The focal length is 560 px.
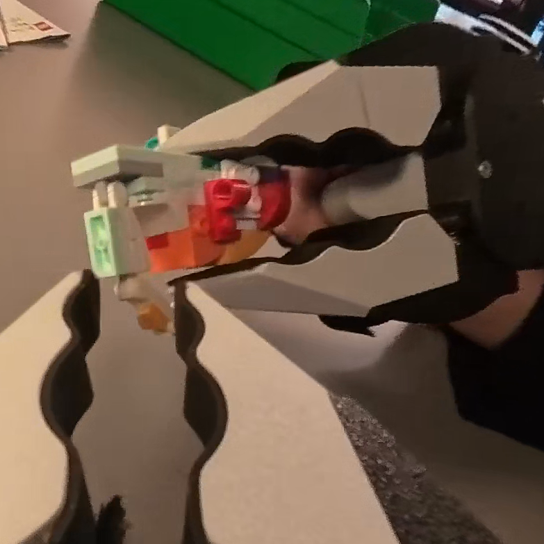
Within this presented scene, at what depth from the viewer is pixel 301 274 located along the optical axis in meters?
0.171

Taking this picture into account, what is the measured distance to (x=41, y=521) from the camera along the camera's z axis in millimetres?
64

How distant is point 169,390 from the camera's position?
0.220 meters

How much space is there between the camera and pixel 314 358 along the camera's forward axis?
0.920 feet

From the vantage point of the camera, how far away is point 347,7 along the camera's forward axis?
49.4 centimetres

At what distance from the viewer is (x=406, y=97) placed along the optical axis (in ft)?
0.655

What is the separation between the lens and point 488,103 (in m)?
0.218

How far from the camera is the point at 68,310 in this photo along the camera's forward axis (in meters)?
0.110
